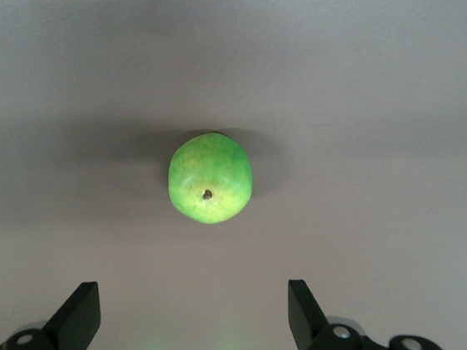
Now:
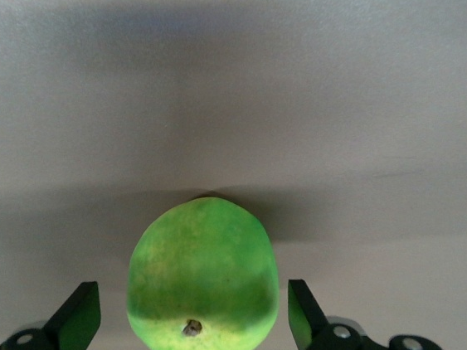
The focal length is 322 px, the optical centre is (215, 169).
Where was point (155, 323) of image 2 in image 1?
[188, 191]
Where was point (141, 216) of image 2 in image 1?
[171, 145]
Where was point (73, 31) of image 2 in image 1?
[147, 32]
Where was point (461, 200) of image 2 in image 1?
[354, 141]
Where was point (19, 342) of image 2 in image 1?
on the gripper
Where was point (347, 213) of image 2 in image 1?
[293, 146]
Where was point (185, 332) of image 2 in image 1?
[203, 197]
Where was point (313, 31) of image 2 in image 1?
[277, 42]
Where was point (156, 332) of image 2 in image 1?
[188, 196]
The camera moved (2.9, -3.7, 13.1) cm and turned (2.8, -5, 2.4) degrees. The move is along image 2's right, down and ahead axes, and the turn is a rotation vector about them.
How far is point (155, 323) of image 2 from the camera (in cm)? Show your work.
In image 1: (188, 191)
Lens distortion: small
Corrected for the turn = (188, 191) rotated by (-2.8, 5, -2.4) degrees = (217, 207)
Shift in y = 207 - 323 = -116 px
Pixels from centre = 207 - 169 = 38 px
Depth = (focal length · move down - pixels from centre · move ahead) / shift = (322 · (-3.7) - 38 · 13.1) / (-116) = (-1191.4 - 497.8) / (-116) = -1689.2 / (-116) = 14.6 cm
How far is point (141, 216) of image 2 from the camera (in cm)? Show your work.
In image 1: (171, 145)
Lens distortion: small
Corrected for the turn = (171, 145) rotated by (-2.8, 5, -2.4) degrees = (199, 162)
Shift in x = 199 - 141 = 58 px
Pixels from centre = 199 - 215 = -16 px
Depth = (focal length · move right - pixels from centre · move ahead) / shift = (322 · 2.9 - (-16) · 13.1) / 58 = (933.8 - (-209.6)) / 58 = 1143.4 / 58 = 19.7 cm
